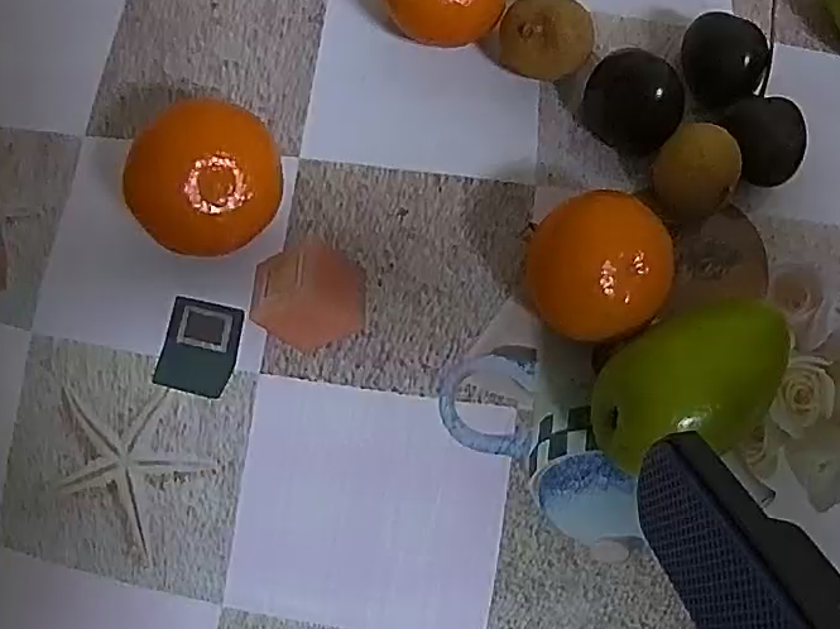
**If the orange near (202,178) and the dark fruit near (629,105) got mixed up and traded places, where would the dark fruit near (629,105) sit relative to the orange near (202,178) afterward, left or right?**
left

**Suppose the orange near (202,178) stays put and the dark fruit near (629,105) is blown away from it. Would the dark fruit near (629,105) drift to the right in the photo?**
yes

